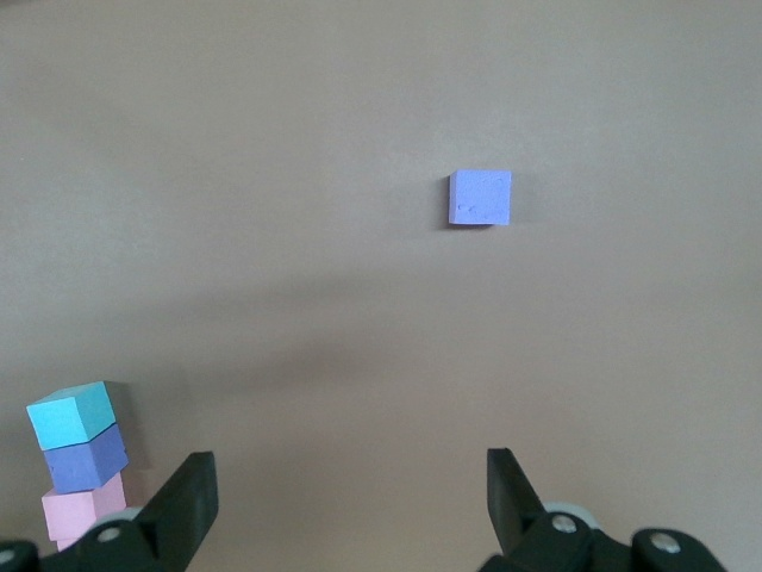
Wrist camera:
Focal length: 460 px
<question>What depth would a depth sensor at the camera report for the light blue block at pixel (67, 417)? Report lengths in centimeters. Format: JSON</question>
<answer>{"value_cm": 53.9}</answer>
<question>I'm about to grab the small matte light blue cube at pixel (480, 193). How wide is it? Report lengths in centimeters. Format: JSON</question>
<answer>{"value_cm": 6.4}</answer>
<question>Hey, how wide's the purple cube at pixel (86, 465)? Report lengths in centimeters. Format: JSON</question>
<answer>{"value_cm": 5.6}</answer>
